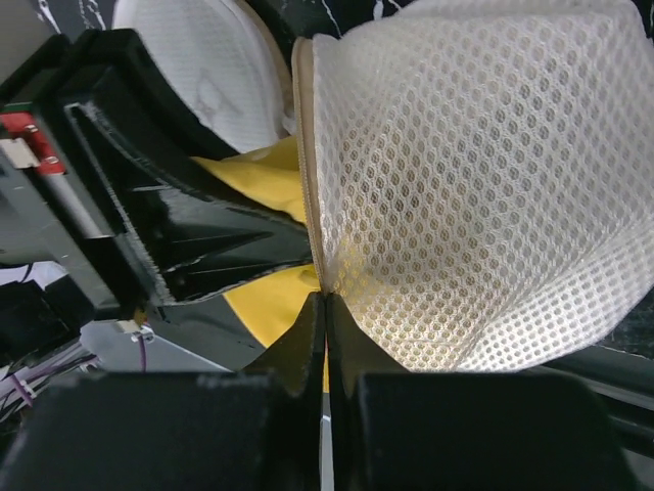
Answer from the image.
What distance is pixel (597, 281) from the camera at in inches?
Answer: About 6.0 inches
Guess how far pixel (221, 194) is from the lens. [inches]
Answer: About 5.9 inches
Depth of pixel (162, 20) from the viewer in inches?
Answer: About 9.5 inches
